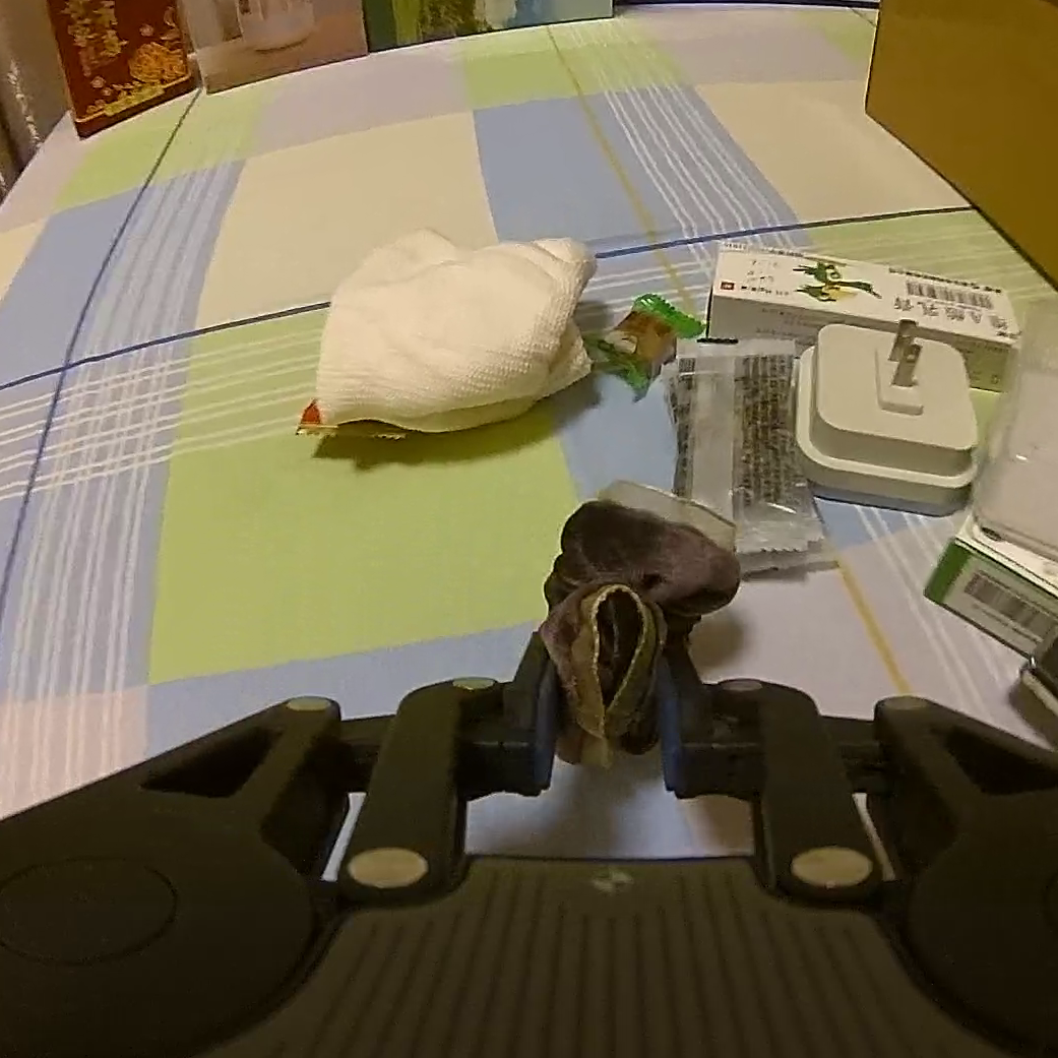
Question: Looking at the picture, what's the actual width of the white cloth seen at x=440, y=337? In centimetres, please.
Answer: 8.7 cm

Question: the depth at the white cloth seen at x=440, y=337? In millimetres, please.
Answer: 235 mm

